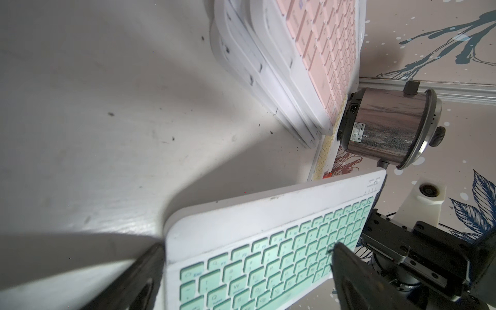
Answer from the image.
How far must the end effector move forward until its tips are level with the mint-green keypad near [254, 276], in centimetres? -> 1.7
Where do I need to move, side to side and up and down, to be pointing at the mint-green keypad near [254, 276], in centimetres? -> right by 0.5; down by 5.2
